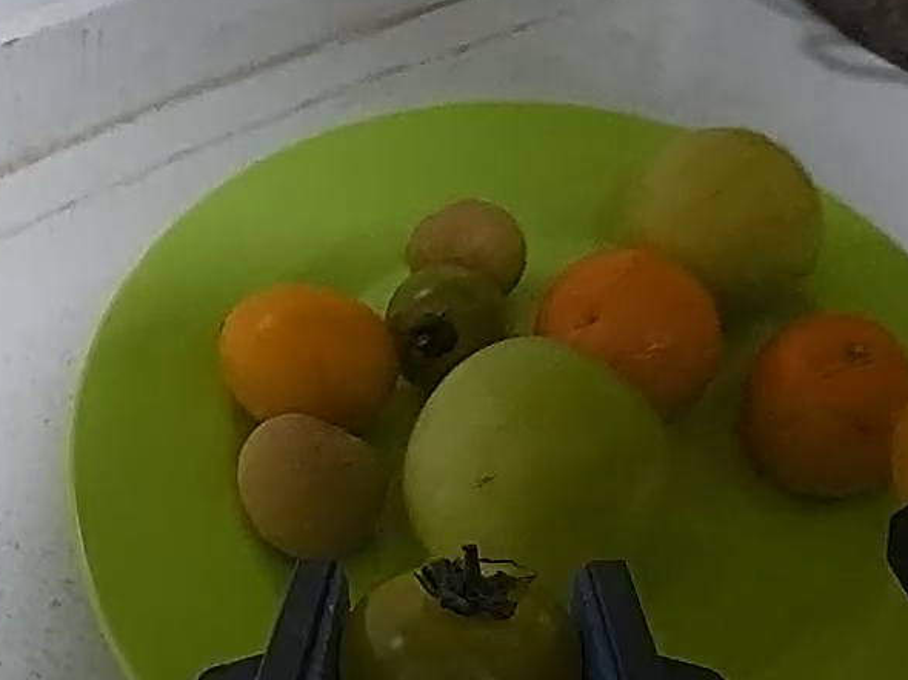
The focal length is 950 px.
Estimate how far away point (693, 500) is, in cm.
20.4
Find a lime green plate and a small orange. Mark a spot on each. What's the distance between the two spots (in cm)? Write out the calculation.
Lime green plate: pixel (773, 590), depth ≈ 18.9 cm
Small orange: pixel (627, 305), depth ≈ 19.6 cm
Difference in the image plane ≈ 6.8 cm
Depth difference = 19.6 − 18.9 = 0.7 cm
Total distance = √(difference in the image plane² + depth difference²) = √(6.8² + 0.7²) = 6.8 cm
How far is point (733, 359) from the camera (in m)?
0.232
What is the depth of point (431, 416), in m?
0.168
